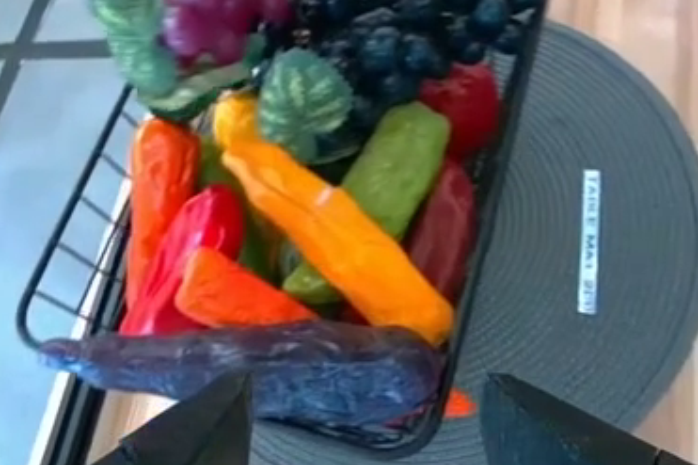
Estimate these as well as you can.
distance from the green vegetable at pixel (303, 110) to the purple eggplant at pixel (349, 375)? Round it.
~12 centimeters
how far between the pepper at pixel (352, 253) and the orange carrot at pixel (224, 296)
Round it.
~6 centimeters
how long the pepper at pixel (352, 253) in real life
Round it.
~12 centimeters
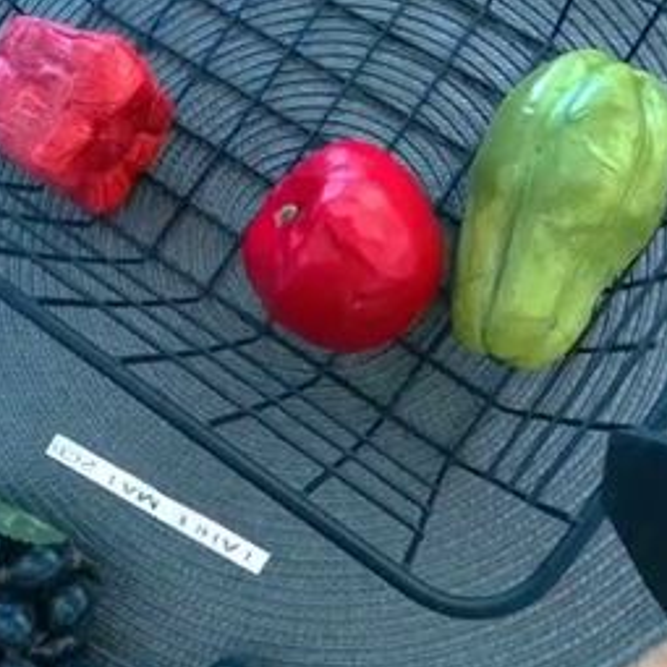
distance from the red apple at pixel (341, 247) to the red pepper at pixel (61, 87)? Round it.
~12 centimeters
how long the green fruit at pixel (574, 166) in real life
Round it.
~10 centimeters
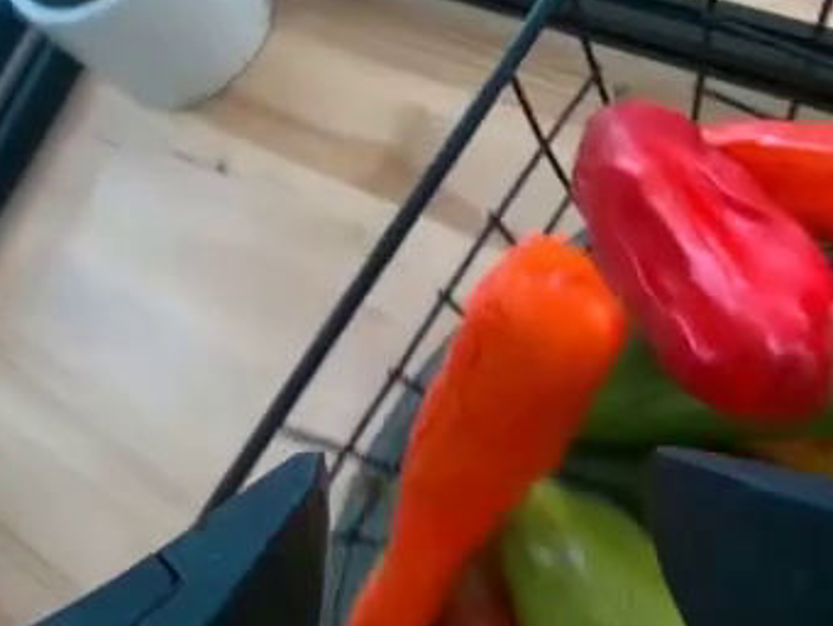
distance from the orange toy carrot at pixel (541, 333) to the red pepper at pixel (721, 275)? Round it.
~4 centimeters
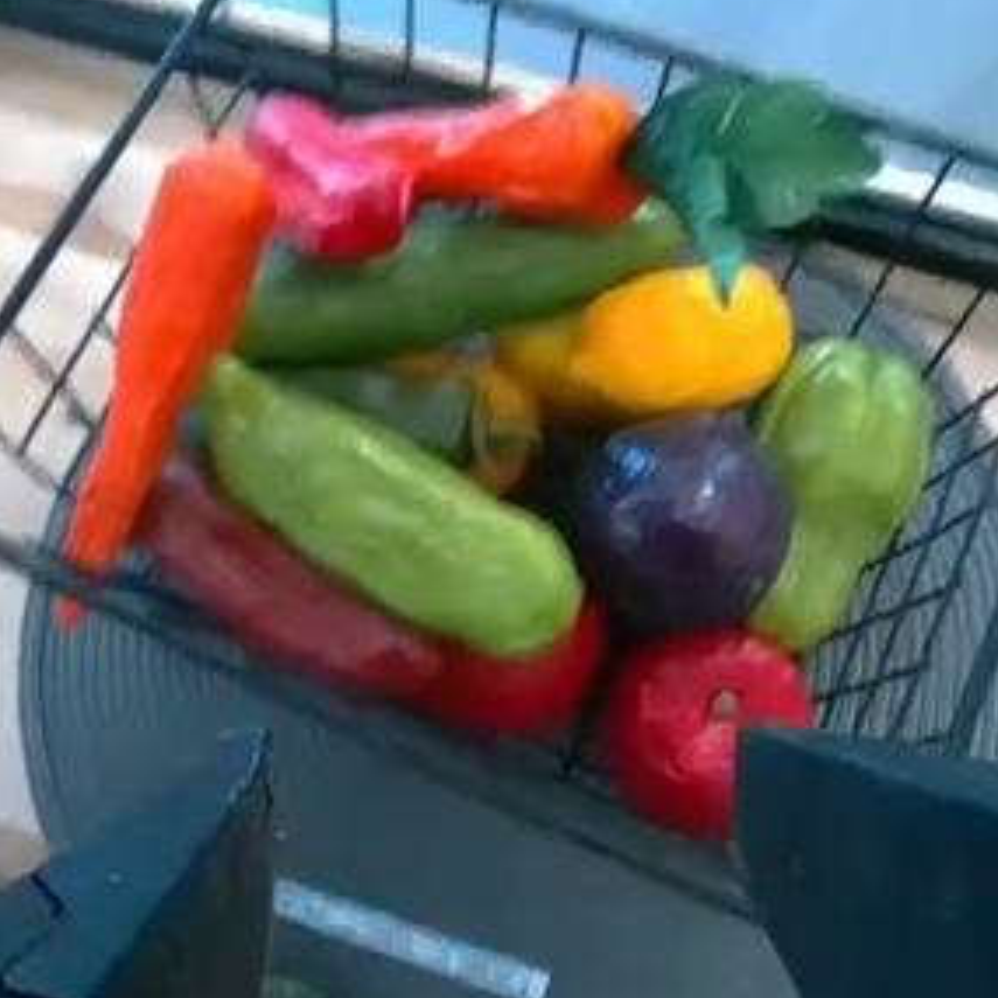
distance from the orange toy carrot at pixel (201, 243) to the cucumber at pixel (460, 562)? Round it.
~11 centimeters
